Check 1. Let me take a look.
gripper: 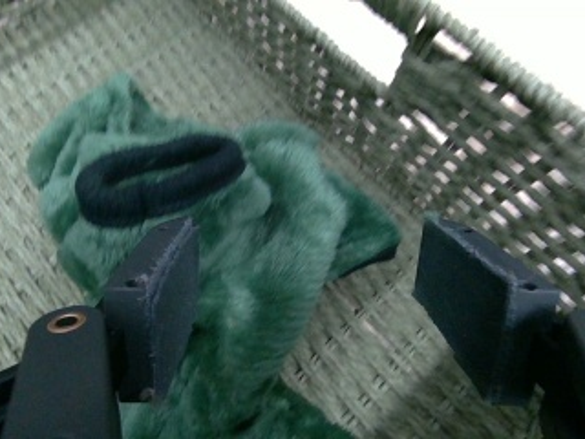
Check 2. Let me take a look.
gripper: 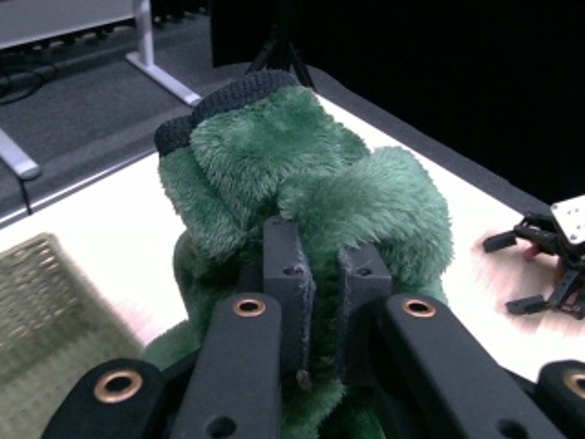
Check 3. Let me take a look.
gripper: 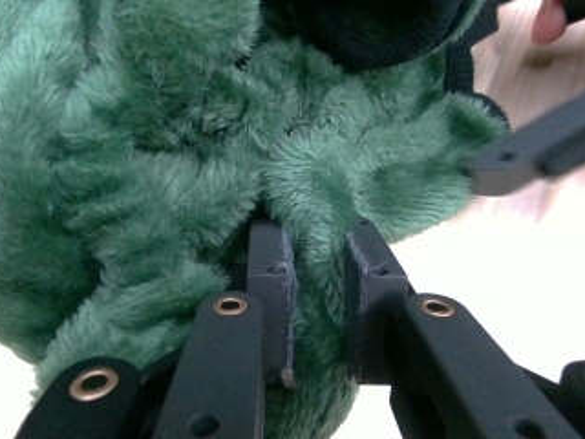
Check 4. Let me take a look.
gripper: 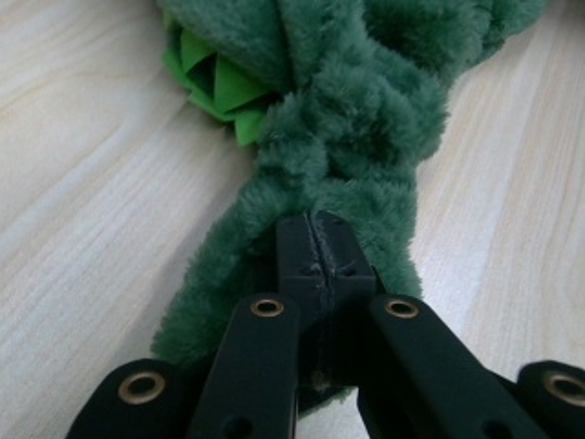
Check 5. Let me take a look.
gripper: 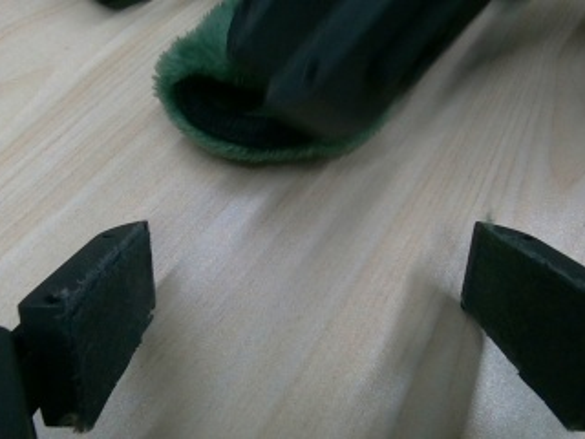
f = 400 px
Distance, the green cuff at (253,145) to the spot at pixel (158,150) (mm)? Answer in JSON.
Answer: {"value_mm": 34}
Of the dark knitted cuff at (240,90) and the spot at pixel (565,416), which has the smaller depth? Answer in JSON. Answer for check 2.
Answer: {"value": "spot at pixel (565,416)"}
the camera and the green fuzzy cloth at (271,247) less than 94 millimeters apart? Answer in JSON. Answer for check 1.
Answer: {"value": false}
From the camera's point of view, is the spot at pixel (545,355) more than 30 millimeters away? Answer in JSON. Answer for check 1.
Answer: {"value": true}
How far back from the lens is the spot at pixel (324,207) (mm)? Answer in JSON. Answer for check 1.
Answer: {"value_mm": 152}
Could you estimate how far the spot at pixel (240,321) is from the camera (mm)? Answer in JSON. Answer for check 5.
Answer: {"value_mm": 101}
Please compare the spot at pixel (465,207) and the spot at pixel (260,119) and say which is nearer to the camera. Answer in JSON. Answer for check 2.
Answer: {"value": "spot at pixel (260,119)"}
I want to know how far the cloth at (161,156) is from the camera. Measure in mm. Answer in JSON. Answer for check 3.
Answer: {"value_mm": 93}
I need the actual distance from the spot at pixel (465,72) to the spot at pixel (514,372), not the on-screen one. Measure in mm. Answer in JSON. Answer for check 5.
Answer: {"value_mm": 103}
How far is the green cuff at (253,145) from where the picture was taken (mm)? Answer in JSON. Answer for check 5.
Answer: {"value_mm": 111}
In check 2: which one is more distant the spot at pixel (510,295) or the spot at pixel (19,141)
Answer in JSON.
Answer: {"value": "spot at pixel (19,141)"}
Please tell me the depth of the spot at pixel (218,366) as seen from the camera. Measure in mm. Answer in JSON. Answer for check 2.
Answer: {"value_mm": 58}
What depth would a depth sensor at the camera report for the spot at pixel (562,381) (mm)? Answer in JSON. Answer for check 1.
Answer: {"value_mm": 65}
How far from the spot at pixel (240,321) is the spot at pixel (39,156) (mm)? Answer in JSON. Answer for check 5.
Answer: {"value_mm": 84}
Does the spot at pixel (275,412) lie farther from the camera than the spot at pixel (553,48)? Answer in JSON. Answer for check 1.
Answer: {"value": false}
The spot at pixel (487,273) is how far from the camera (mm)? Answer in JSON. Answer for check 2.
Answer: {"value_mm": 528}
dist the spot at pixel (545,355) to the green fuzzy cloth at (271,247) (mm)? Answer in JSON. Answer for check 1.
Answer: {"value_mm": 97}
